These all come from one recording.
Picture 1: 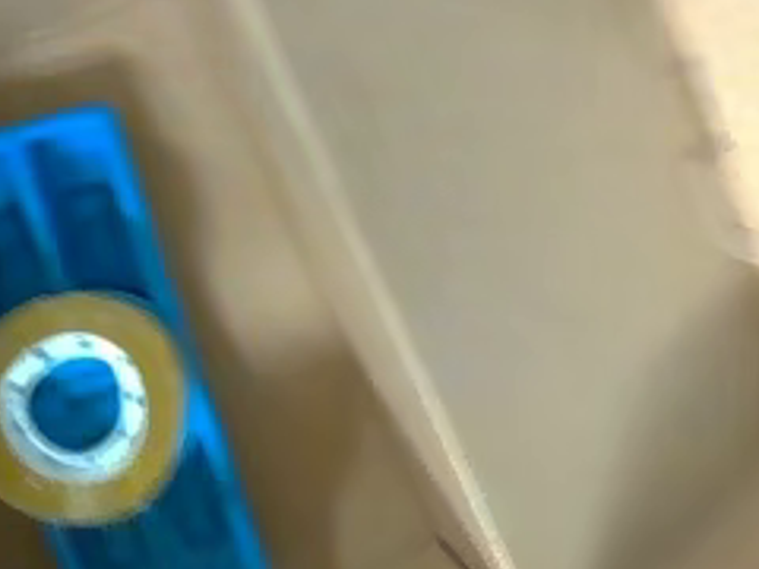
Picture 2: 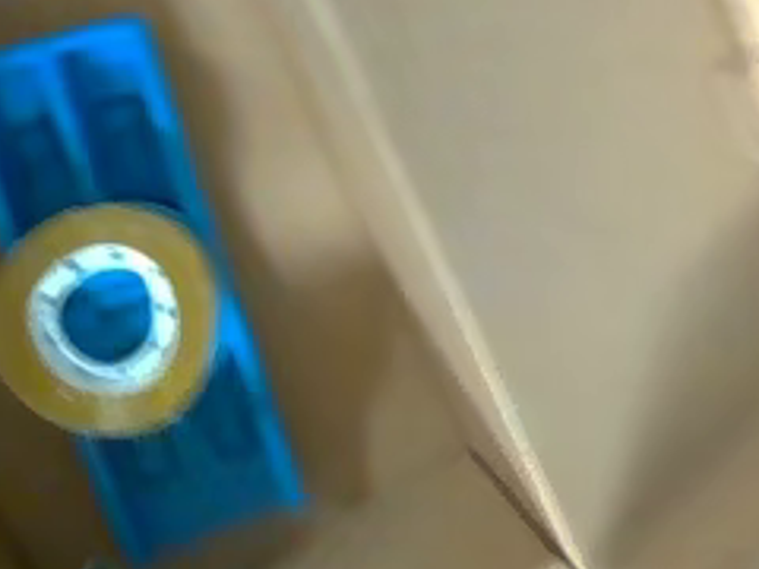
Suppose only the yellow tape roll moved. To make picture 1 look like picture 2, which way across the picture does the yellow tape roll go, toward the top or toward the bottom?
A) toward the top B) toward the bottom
A
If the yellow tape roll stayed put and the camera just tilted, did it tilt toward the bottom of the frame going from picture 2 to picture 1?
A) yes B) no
B
